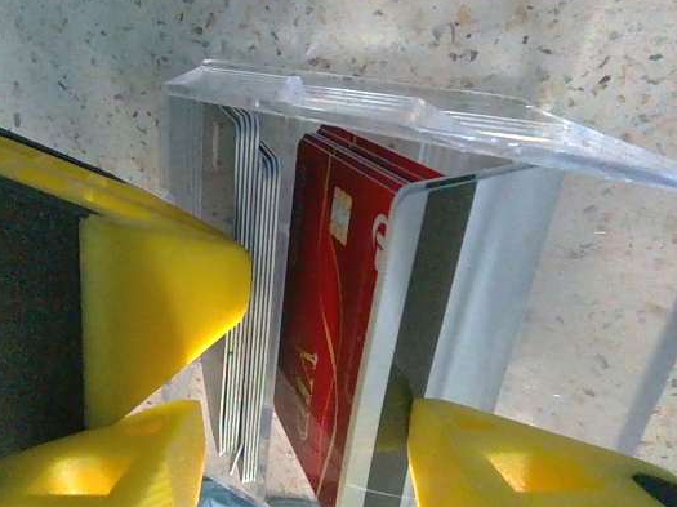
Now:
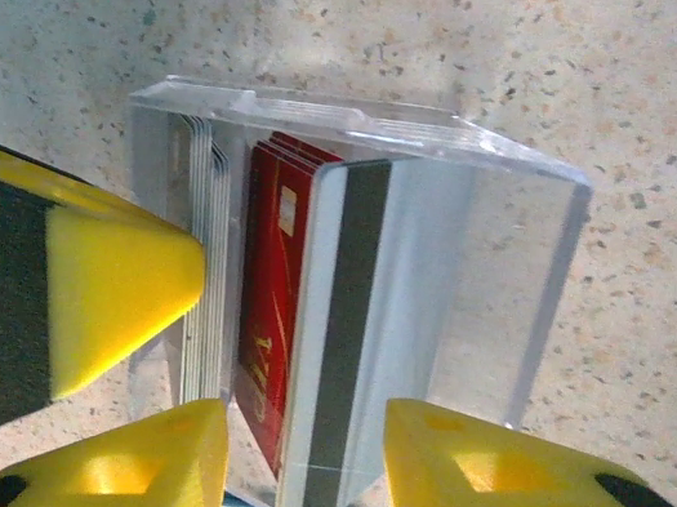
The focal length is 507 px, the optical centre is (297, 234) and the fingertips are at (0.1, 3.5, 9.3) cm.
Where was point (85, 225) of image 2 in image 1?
[124, 236]
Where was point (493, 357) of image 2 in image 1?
[560, 374]
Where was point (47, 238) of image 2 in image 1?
[81, 250]
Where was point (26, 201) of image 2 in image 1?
[56, 208]
